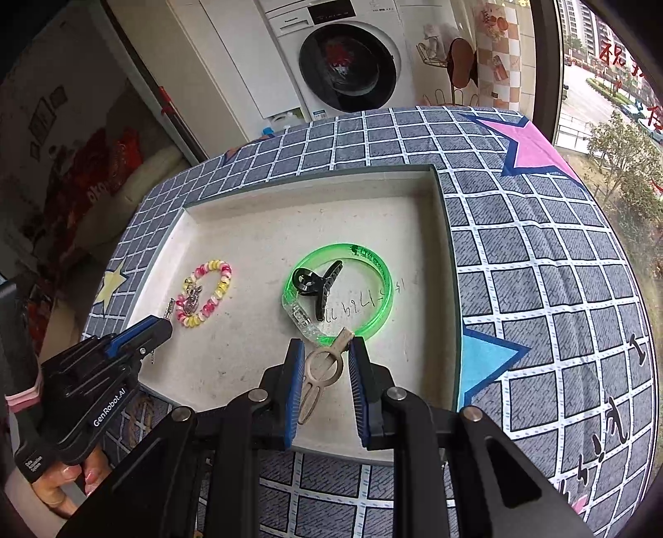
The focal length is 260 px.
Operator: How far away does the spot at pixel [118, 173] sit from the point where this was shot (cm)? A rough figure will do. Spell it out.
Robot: one hundred ten centimetres
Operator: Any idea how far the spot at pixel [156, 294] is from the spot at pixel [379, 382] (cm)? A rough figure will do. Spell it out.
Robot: twenty-six centimetres
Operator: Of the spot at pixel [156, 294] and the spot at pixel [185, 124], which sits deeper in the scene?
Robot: the spot at pixel [185, 124]
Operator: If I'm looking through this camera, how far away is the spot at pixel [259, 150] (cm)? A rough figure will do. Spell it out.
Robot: thirty-five centimetres
